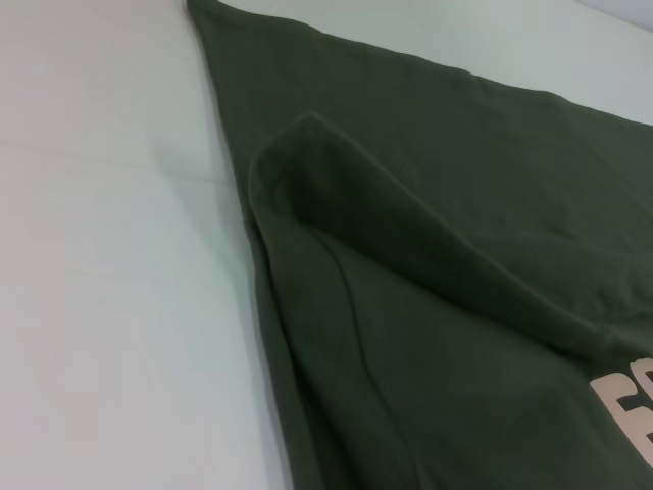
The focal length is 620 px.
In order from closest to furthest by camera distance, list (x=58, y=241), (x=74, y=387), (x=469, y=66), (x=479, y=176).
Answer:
(x=74, y=387) < (x=58, y=241) < (x=479, y=176) < (x=469, y=66)

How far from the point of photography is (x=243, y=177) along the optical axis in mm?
314

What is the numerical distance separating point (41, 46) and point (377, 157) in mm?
194

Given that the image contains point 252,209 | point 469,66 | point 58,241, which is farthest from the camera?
point 469,66

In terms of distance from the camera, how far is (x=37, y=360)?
0.665 feet

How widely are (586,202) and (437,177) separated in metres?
0.134

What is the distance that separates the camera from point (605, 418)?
0.300m

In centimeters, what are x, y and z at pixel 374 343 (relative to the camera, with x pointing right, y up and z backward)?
(2.3, -3.9, -25.9)

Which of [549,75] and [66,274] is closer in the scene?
[66,274]

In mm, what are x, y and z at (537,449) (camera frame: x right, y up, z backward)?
(92, -85, -267)

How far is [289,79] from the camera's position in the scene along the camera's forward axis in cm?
40.2

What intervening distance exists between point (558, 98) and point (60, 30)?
43.3 cm

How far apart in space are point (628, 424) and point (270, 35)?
32.2 cm

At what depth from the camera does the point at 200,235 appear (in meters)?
0.273

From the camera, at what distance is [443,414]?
256mm

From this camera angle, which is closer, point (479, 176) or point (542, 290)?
point (542, 290)

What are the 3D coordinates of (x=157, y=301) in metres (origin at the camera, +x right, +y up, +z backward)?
(-0.062, -0.020, -0.238)

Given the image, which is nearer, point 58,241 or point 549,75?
point 58,241

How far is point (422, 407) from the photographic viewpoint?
0.251 meters

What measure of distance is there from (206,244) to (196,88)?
12.6 centimetres

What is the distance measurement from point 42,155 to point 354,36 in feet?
0.982

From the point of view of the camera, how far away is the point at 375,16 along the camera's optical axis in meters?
0.547

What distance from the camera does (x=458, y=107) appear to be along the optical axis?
0.477m
